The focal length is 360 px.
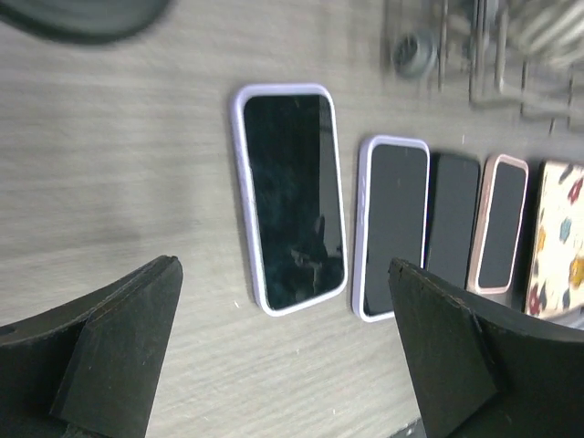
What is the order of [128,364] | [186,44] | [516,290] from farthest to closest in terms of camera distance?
[516,290] > [186,44] > [128,364]

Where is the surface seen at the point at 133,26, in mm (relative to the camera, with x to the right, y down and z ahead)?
(-79, -97, 176)

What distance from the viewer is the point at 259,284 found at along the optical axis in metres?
0.238

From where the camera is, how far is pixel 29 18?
0.509 ft

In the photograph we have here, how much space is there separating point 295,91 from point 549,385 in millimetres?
215

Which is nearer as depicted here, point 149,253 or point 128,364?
point 128,364

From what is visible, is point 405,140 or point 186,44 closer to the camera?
point 186,44

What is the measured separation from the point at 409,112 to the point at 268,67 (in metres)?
0.141

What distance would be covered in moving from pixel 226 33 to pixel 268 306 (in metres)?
0.175

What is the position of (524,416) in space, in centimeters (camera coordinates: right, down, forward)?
(4.5, 3.8, 6.8)

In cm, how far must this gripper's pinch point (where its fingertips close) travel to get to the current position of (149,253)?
9.7

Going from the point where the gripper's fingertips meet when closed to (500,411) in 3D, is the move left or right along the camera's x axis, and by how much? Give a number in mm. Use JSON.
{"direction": "right", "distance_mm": 47}

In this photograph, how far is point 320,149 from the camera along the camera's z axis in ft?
0.830

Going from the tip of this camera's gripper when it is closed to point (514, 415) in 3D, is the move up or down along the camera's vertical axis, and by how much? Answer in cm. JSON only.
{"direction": "down", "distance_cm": 2.1}

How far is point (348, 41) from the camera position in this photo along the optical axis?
0.265 metres

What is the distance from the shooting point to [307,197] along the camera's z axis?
0.251 metres

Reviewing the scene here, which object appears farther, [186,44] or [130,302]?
[186,44]

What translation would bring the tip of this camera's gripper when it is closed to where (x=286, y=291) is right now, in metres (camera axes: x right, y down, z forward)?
(-0.001, 0.031, 0.100)

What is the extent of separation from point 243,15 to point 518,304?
1.551 ft

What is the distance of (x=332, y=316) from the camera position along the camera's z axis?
288mm

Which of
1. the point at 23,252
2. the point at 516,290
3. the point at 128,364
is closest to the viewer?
the point at 128,364

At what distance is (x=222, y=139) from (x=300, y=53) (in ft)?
0.275

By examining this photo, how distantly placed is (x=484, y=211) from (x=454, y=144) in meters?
0.083

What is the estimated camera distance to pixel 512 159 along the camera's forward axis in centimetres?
39.7

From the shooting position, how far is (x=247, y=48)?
0.732ft

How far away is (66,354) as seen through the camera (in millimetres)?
72

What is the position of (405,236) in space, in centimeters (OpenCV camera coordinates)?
(9.7, 1.4, 30.9)
